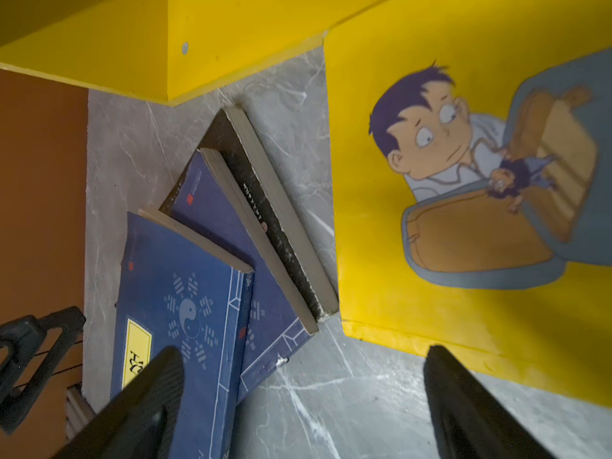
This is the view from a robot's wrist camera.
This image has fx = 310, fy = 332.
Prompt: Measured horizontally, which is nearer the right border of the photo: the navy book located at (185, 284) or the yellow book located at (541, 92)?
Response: the yellow book

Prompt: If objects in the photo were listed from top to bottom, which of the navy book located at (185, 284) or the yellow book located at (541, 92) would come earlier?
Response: the yellow book

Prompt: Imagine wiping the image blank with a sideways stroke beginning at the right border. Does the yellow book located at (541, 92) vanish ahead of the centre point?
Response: yes

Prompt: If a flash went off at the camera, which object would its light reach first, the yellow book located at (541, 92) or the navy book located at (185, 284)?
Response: the yellow book

